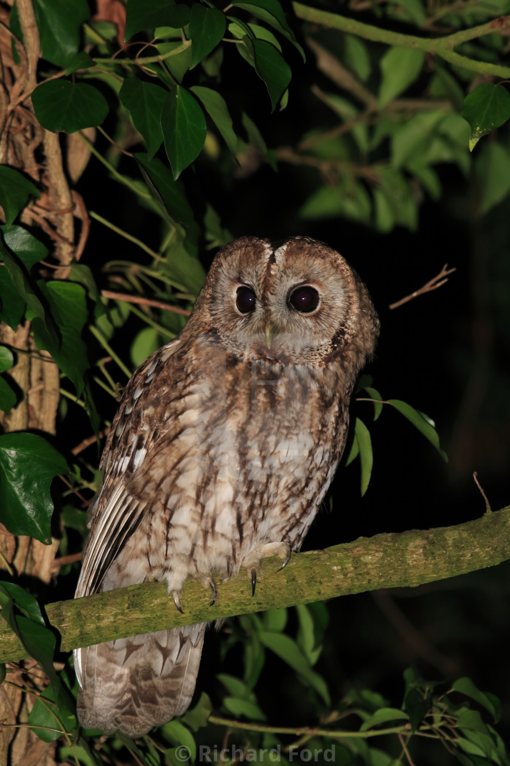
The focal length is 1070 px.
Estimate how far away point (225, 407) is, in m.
0.68
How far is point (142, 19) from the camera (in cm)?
55.6
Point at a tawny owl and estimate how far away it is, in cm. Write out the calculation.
Location: (220, 455)
Opposite edges: (94, 727), (319, 244)
Apparent size = sqrt((319 - 94)^2 + (727 - 244)^2) = 533 px
Real size ≈ 35.0 cm
Depth = focal length * real size / apparent size = 1070 * 35.0 / 533 = 70.3 cm
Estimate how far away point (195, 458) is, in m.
0.68
